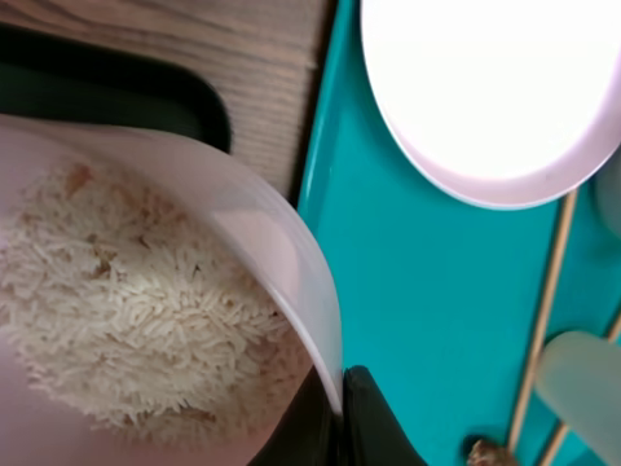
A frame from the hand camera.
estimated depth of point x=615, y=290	11.4 inches
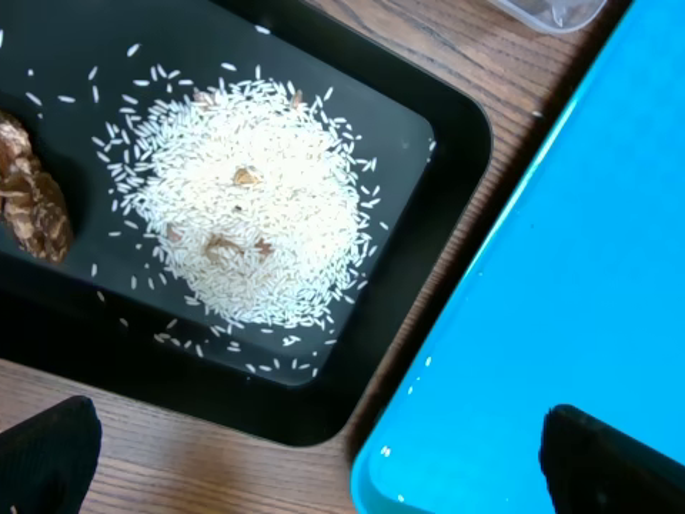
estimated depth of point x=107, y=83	8.0 inches
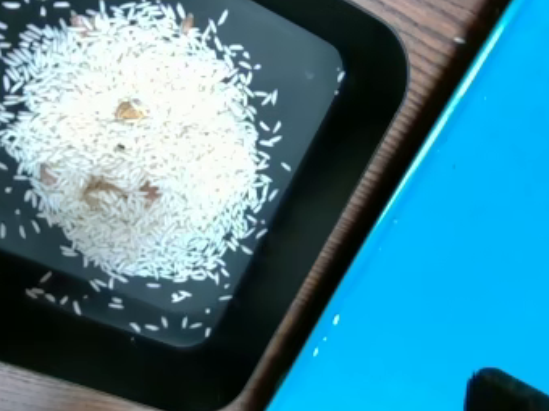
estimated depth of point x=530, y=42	10.2 inches
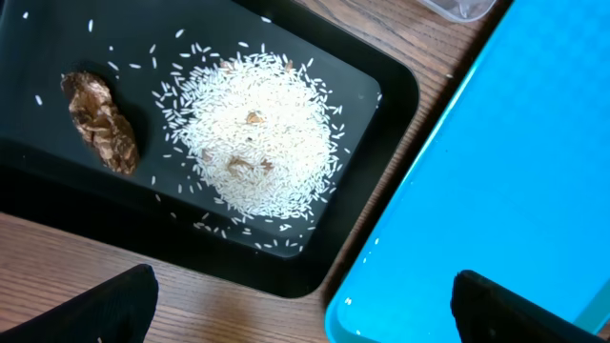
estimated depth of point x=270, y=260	10.3 inches
